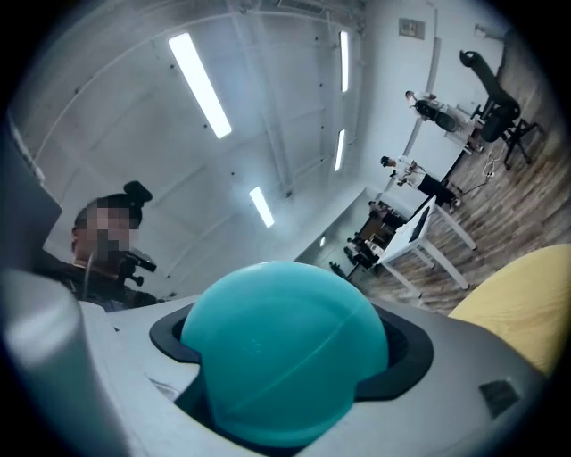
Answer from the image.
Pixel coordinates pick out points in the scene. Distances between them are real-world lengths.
Q1. Work out how far pixel (x=359, y=122) is from pixel (x=323, y=228).
A1. Approx. 3.90 m.

Q2. Work out how far pixel (x=271, y=117) is from pixel (x=282, y=149).
A2. Approx. 0.78 m.

Q3. Work out how far pixel (x=188, y=294) is from pixel (x=231, y=208).
A3. Approx. 3.57 m.

